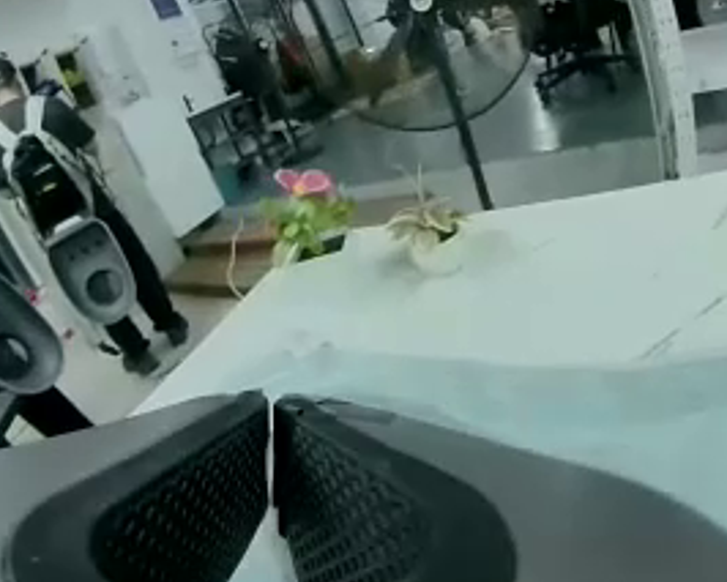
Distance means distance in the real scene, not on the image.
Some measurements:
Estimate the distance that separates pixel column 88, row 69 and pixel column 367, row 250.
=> About 2.62m.
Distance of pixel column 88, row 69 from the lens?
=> About 2.00m.
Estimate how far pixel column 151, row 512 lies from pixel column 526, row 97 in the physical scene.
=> About 2.93m.
